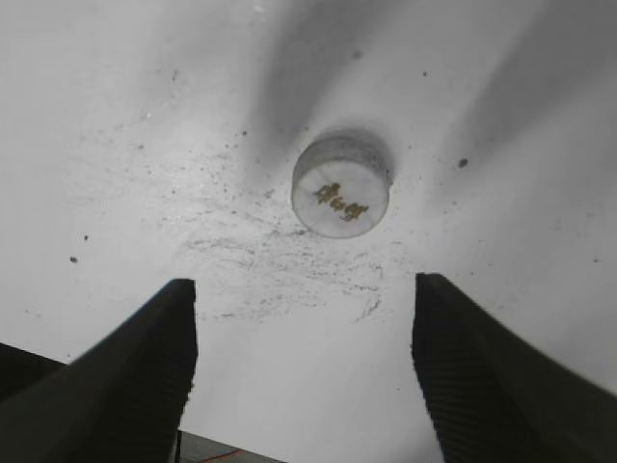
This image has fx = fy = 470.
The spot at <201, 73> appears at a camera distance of 12.9 centimetres.
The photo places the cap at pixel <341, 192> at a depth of 13.3 centimetres.
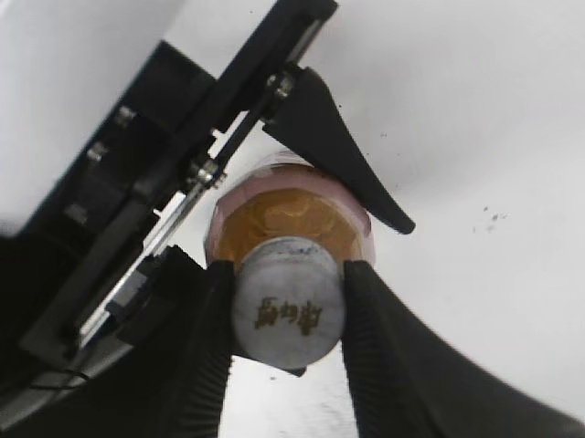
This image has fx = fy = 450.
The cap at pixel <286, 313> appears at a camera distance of 10.5 centimetres.
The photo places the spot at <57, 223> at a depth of 14.2 centimetres.
